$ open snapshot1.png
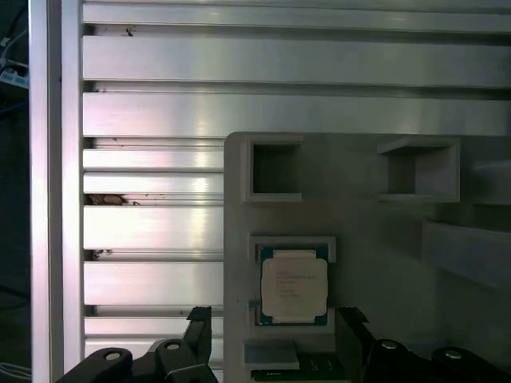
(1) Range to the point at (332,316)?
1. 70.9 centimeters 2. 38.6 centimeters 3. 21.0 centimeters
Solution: 3
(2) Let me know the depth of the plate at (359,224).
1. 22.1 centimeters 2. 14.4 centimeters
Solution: 1
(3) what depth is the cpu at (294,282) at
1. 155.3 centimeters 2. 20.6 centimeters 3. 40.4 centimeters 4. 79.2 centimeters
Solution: 2
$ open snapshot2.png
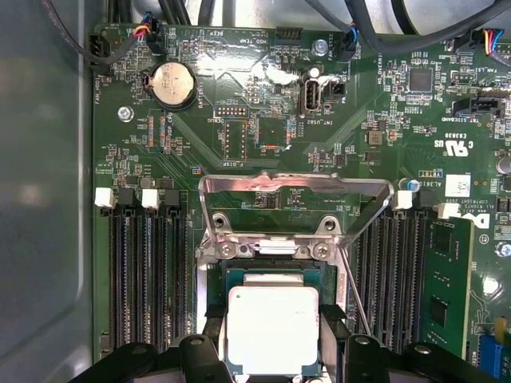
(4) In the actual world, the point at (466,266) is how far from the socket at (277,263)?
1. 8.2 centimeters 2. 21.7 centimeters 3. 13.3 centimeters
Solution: 1
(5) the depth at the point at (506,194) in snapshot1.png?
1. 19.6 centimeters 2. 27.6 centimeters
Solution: 1
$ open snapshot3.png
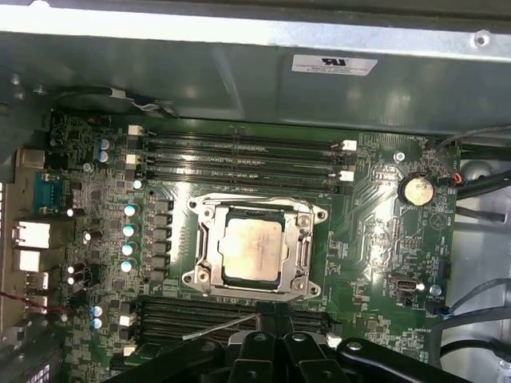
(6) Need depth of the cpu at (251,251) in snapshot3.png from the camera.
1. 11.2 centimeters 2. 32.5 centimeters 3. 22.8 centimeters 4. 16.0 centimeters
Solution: 3
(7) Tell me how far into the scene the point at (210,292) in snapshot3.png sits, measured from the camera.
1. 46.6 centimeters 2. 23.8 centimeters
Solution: 2
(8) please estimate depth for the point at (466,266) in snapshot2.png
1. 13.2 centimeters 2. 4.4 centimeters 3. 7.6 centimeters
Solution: 1
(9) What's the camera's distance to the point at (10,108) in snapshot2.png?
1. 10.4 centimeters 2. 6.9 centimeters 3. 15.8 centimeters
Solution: 1
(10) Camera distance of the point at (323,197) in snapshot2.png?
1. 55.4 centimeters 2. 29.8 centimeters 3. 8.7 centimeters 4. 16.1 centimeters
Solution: 4
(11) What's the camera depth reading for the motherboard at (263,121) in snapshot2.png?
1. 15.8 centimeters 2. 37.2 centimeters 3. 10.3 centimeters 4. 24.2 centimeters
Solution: 1
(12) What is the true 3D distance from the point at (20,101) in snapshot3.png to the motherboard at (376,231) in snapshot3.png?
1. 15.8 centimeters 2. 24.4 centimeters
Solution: 2
